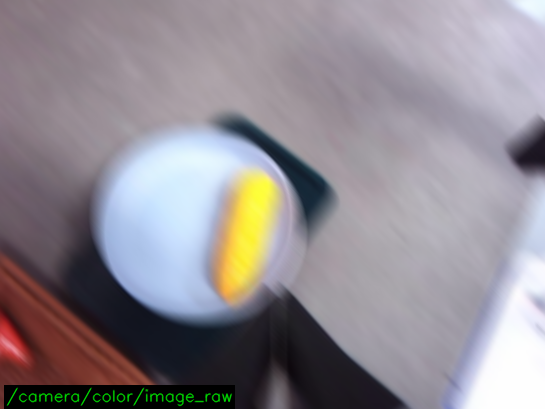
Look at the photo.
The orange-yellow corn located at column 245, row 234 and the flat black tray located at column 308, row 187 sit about 4.6in from each other.
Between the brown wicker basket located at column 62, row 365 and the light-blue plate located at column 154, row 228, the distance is 5.9in.
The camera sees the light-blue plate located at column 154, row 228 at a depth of 17.5in.
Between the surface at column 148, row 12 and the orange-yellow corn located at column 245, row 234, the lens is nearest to the orange-yellow corn located at column 245, row 234.
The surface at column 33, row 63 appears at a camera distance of 20.2in.
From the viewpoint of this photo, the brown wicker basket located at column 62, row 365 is 14.1in away.
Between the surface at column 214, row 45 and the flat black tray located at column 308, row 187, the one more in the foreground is the flat black tray located at column 308, row 187.
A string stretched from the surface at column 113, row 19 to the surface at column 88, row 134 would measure 7.3in.
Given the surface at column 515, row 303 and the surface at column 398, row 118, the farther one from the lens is the surface at column 398, row 118.
